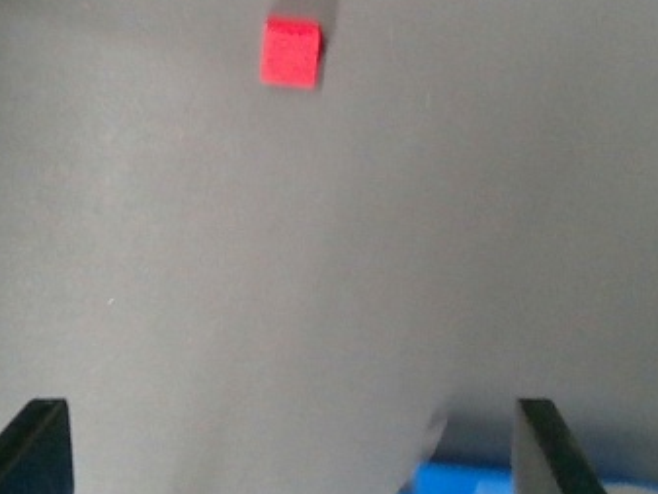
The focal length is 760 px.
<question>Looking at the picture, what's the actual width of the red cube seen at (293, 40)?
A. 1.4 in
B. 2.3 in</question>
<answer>A.</answer>
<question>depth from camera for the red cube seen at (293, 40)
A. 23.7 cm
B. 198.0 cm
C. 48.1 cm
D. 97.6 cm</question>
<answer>C.</answer>
